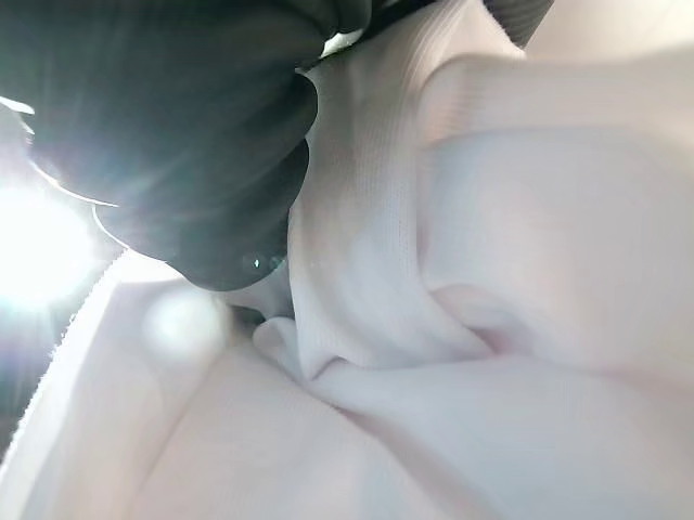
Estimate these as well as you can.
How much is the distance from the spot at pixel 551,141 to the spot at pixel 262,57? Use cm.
5.2

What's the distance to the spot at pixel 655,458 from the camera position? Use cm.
5.5

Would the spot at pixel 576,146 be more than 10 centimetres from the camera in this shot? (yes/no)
no

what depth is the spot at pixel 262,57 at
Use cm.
5.2

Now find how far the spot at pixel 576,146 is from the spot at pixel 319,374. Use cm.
6.7

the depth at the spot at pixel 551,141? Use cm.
6.2

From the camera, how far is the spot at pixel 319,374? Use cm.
7.9

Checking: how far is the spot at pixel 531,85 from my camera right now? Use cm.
6.3

